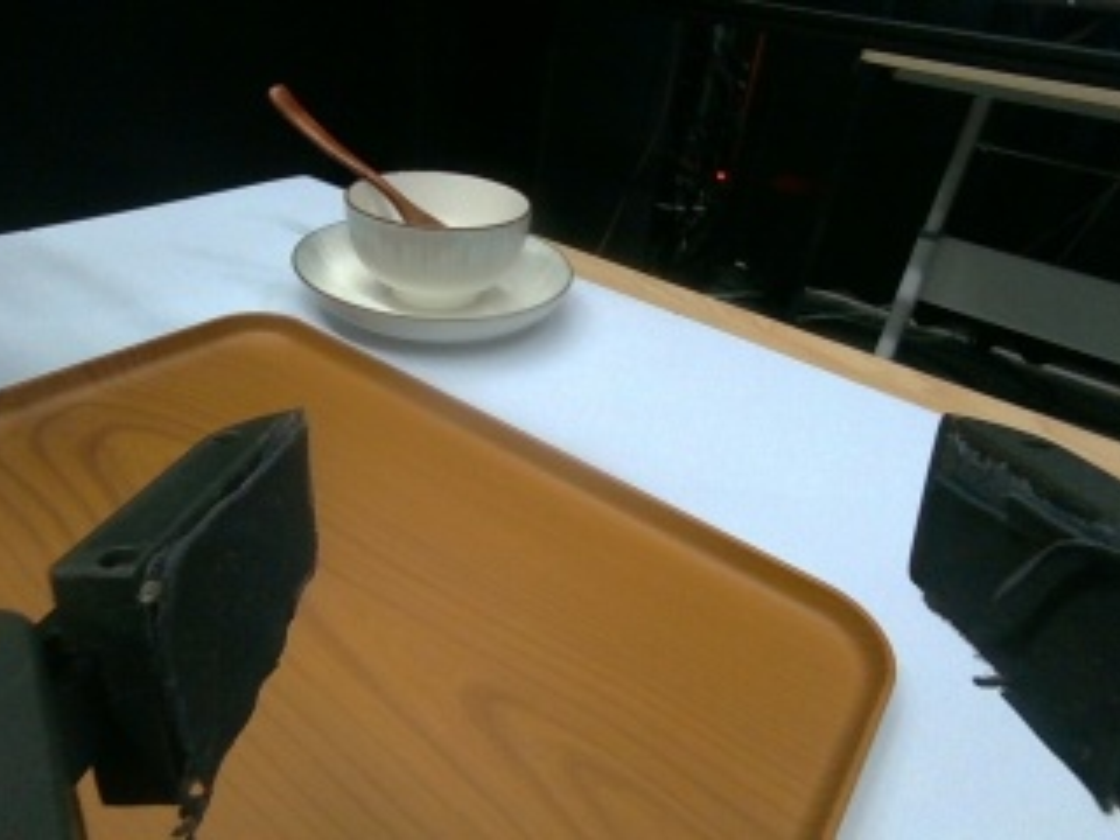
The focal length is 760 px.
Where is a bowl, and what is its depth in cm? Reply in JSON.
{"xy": [439, 264], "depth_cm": 43.6}
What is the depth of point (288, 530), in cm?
9.0
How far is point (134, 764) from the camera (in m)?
0.069
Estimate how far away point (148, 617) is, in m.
0.064
